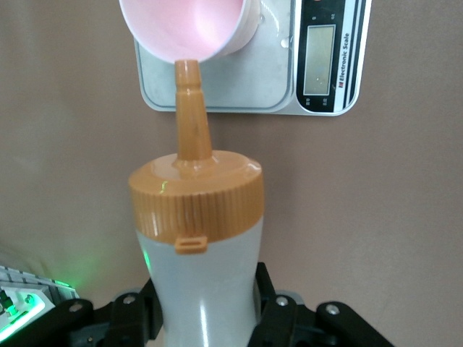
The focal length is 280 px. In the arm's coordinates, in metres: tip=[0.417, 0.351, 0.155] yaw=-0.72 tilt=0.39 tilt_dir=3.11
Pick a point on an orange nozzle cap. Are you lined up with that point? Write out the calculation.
Orange nozzle cap: at (194, 195)
Spot straight below the gripper: (254, 201)
Error right in the picture ≈ 0.018 m (as if seen from straight overhead; perspective puts the point's pixel left of the landing spot)
Error up in the picture ≈ 0.081 m
Picture right, in the arm's axes = (cos(yaw), sin(yaw)) = (cos(-0.72), sin(-0.72)) = (0.752, -0.659)
Picture up, in the arm's axes = (-sin(yaw), cos(yaw)) = (0.659, 0.752)
Move = error right · picture right + error up · picture up = 0.018 · (0.752, -0.659) + 0.081 · (0.659, 0.752) = (0.067, 0.049) m
Target = tip + move = (0.417, 0.351) + (0.067, 0.049) = (0.484, 0.400) m
Distance to move = √(0.067² + 0.049²) = 0.083 m
Lined up (within 0.02 m)? 0.083 ≥ 0.02, so no
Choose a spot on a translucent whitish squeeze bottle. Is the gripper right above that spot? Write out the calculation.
Translucent whitish squeeze bottle: at (202, 289)
Spot straight below the gripper: (254, 201)
Error right in the picture ≈ 0.018 m (as if seen from straight overhead; perspective puts the point's pixel left of the landing spot)
Error up in the picture ≈ 0.045 m (as if seen from straight overhead; perspective puts the point's pixel below the landing spot)
Picture right, in the arm's axes = (cos(yaw), sin(yaw)) = (cos(-0.72), sin(-0.72)) = (0.752, -0.659)
Picture up, in the arm's axes = (-sin(yaw), cos(yaw)) = (0.659, 0.752)
Move = error right · picture right + error up · picture up = 0.018 · (0.752, -0.659) + 0.045 · (0.659, 0.752) = (0.043, 0.022) m
Target = tip + move = (0.417, 0.351) + (0.043, 0.022) = (0.460, 0.373) m
Distance to move = √(0.043² + 0.022²) = 0.048 m
Lined up (within 0.02 m)? 0.048 ≥ 0.02, so no
